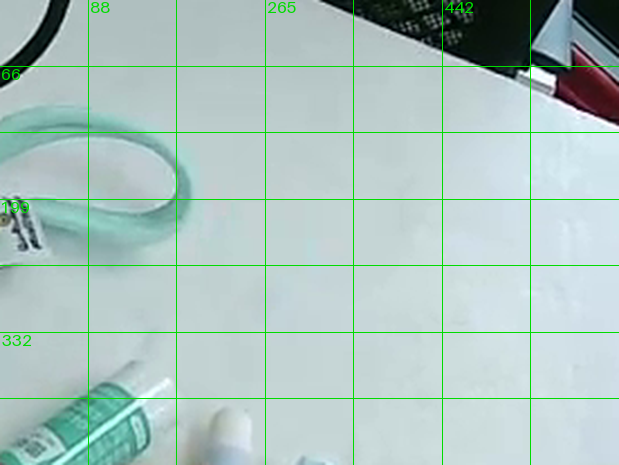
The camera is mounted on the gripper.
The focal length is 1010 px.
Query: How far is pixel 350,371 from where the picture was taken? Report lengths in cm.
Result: roughly 29.9 cm
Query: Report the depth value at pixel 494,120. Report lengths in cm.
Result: roughly 43.8 cm
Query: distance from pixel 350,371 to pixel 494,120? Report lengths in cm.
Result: roughly 17.7 cm
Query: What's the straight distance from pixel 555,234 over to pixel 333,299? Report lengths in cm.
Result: roughly 11.5 cm
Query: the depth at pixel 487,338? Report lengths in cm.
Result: roughly 33.4 cm
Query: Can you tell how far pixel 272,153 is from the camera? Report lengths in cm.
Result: roughly 36.2 cm
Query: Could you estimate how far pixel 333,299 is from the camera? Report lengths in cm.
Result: roughly 31.8 cm
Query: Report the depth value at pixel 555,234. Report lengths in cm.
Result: roughly 39.3 cm
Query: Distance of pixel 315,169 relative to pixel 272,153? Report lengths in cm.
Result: roughly 1.6 cm
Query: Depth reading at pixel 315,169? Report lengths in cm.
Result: roughly 36.5 cm
